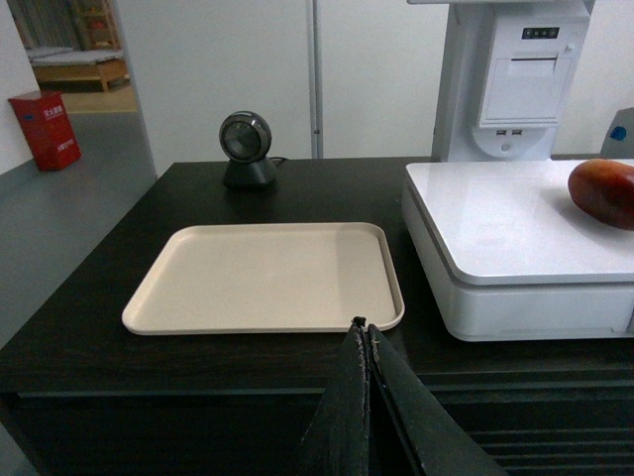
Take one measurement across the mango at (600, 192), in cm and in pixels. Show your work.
Actual span: about 6.7 cm
Edges: (600, 159), (600, 221)
Span in the image = 221 - 159 = 62 px
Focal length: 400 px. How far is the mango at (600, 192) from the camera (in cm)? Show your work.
Depth = focal length * actual span / span in the image = 400 * 6.7 / 62 = 43.2 cm
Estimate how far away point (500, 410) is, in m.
0.375
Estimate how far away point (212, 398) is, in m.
0.380
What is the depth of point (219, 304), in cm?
45.5
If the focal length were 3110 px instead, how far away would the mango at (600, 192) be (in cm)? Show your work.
Depth = focal length * actual span / span in the image = 3110 * 6.7 / 62 = 336.1 cm
